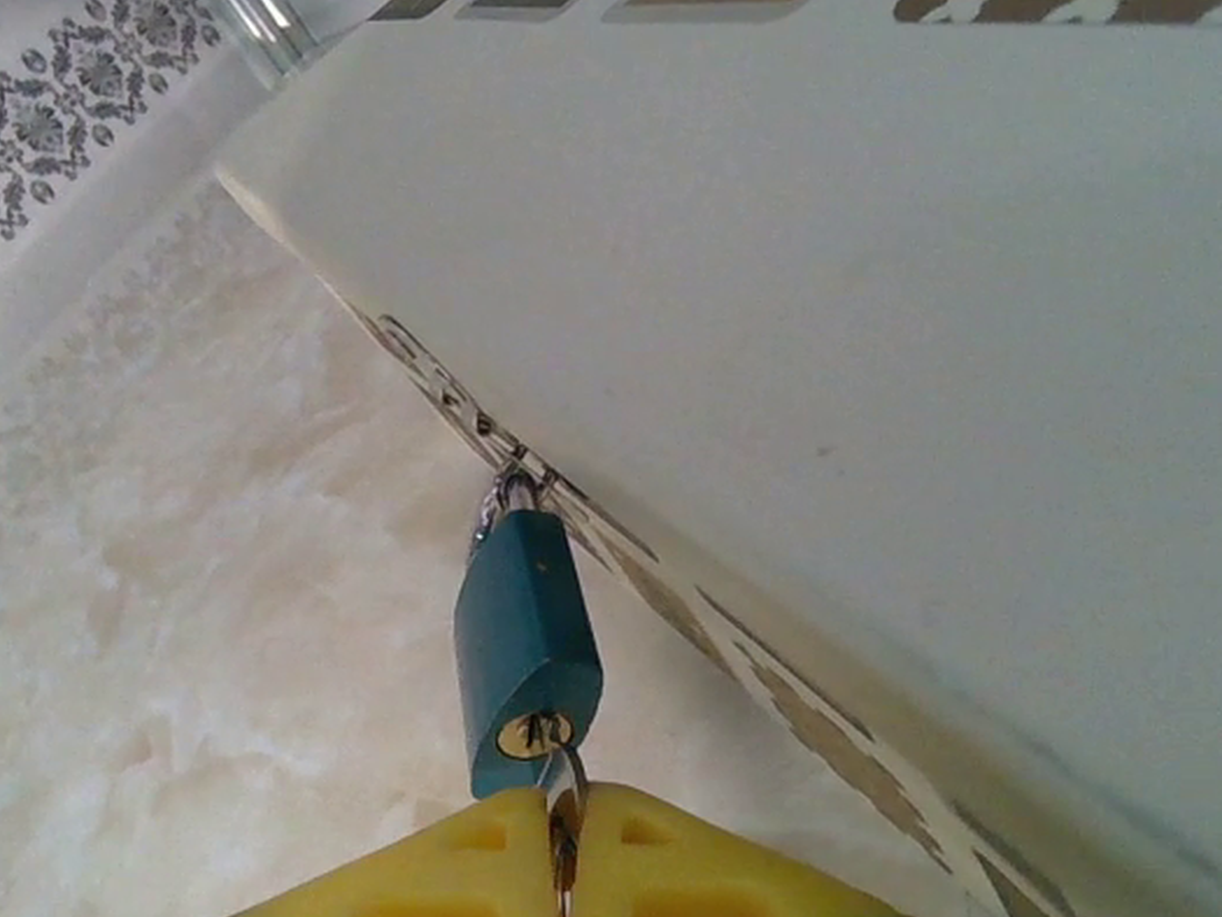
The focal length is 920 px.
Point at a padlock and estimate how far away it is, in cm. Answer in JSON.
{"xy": [524, 657], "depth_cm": 9.4}
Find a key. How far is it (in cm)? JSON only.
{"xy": [559, 820], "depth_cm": 8.3}
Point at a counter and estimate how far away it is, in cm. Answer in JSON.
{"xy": [82, 692], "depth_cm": 24.6}
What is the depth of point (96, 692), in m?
0.242
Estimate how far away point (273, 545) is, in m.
0.244
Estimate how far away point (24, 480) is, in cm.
38.0
